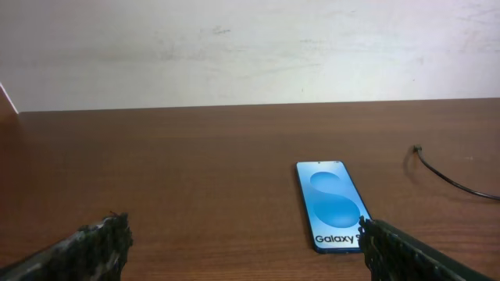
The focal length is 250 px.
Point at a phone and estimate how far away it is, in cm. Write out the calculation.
Position in the image: (336, 208)
Opposite edges: (307, 212), (362, 199)
Size in pixels = √((362 - 307)² + (212 - 199)²) = 57 px
Actual size ≈ 7.6 cm
Depth = focal length · actual size / size in pixels = 250 · 7.6 / 57 = 33.3 cm
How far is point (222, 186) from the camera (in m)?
0.372
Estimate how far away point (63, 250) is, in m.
0.067
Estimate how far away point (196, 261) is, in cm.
27.0
